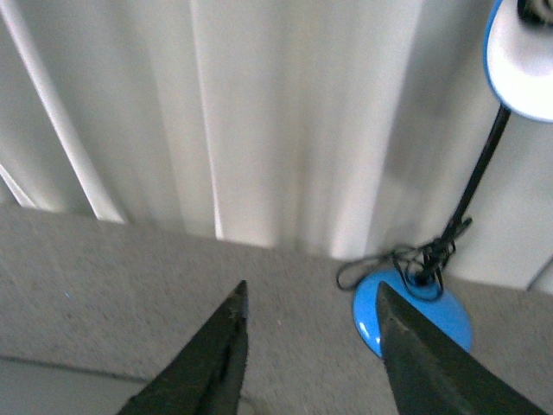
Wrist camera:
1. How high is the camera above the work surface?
14.5 inches
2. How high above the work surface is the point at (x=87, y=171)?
4.0 inches
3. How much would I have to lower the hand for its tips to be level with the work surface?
11.2 inches
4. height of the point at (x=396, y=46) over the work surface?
11.5 inches
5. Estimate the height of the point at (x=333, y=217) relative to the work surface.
2.5 inches
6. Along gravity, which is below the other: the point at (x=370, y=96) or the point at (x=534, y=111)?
the point at (x=370, y=96)
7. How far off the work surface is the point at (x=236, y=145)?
6.5 inches
